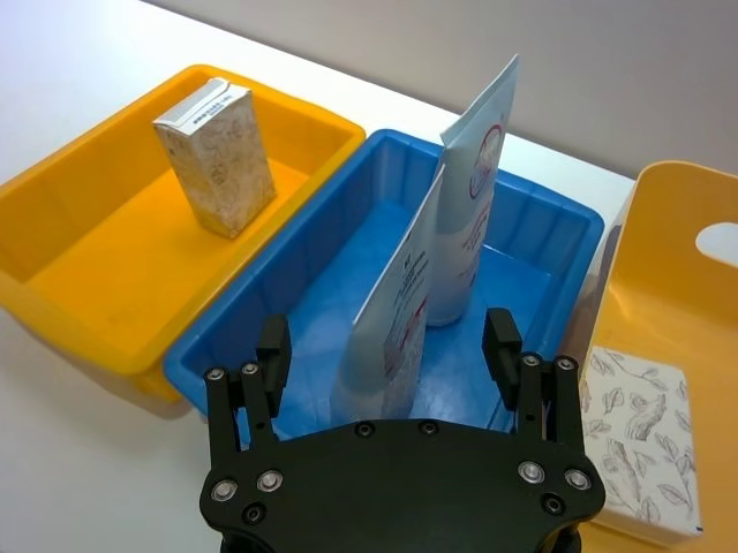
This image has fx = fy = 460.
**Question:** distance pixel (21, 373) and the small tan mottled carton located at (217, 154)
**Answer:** 19.5 cm

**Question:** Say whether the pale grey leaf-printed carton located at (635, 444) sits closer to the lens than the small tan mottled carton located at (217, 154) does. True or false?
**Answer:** True

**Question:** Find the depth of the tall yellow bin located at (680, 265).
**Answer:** 30.9 cm

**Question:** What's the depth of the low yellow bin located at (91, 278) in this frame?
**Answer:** 33.6 cm

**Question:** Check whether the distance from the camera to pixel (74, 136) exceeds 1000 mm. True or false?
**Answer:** False

